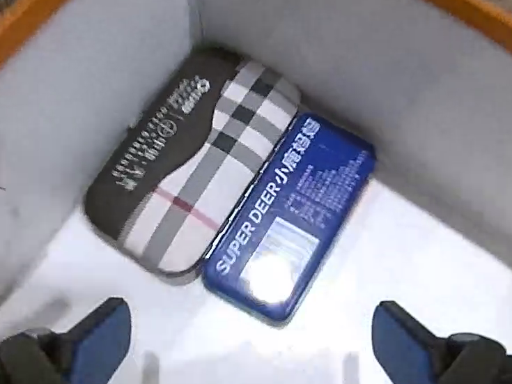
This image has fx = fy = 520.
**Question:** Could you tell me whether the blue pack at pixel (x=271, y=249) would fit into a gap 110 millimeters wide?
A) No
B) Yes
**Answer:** B

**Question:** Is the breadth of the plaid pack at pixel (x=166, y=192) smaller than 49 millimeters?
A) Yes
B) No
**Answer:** B

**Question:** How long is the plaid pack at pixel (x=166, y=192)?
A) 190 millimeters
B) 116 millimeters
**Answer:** B

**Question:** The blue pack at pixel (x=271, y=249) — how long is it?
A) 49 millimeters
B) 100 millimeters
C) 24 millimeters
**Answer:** B

